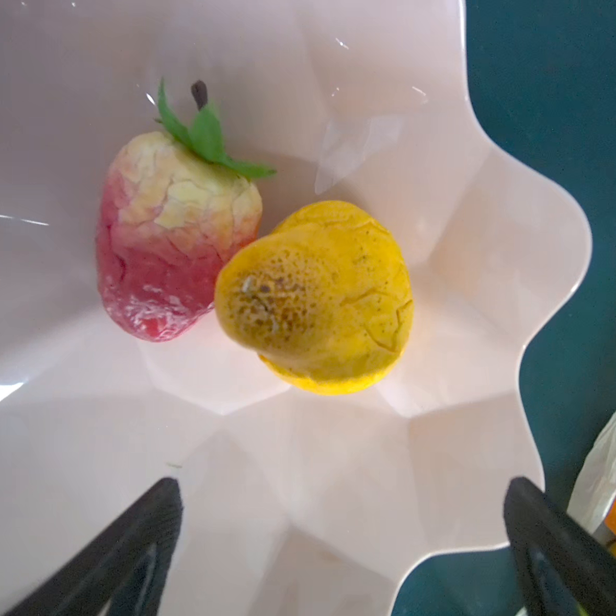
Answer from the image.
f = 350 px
<question>Vertically, in the tool's frame, how far is it from the tool tip's line to the speckled yellow-orange pear at (317, 298) (meters)?</question>
<answer>0.05 up</answer>
<question>Where's the pink bowl at (7, 434) relative to the claw, left or right?</question>
<answer>left</answer>
<question>How far ahead of the fingertips, in the direction they point, is the pink bowl at (7, 434) (meters)? Just the number.</question>
<answer>0.03</answer>
<question>Is the speckled yellow-orange pear at (317, 298) beyond where the jaws end up after a 0.05 metres advance along their pointing direction? Reply YES or NO.</question>
<answer>NO</answer>
